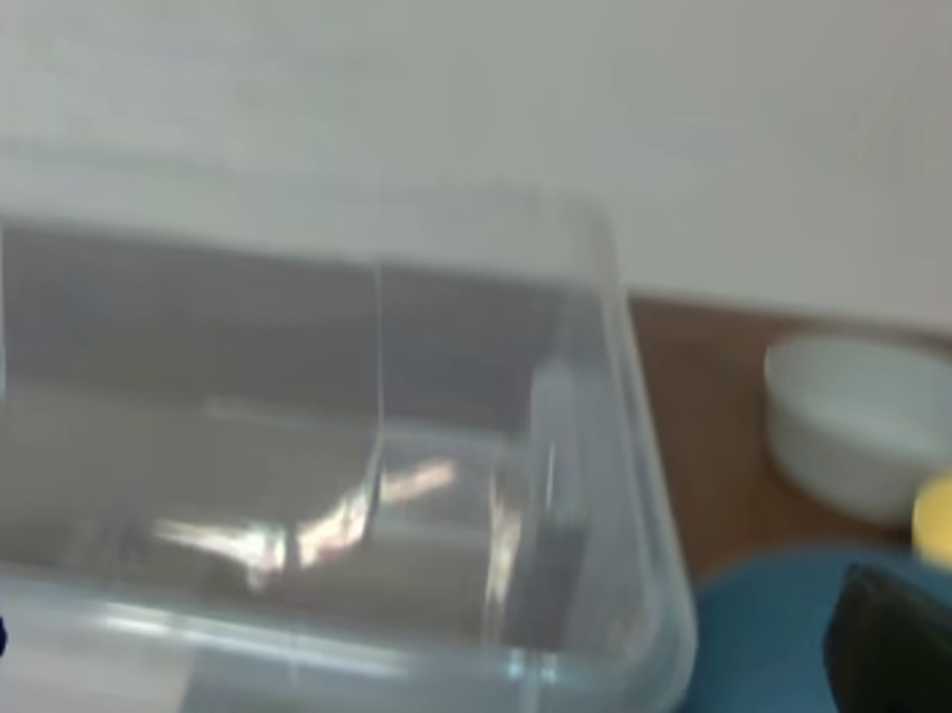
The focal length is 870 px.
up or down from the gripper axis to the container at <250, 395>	down
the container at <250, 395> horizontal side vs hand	left
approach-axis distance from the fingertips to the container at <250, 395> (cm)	33
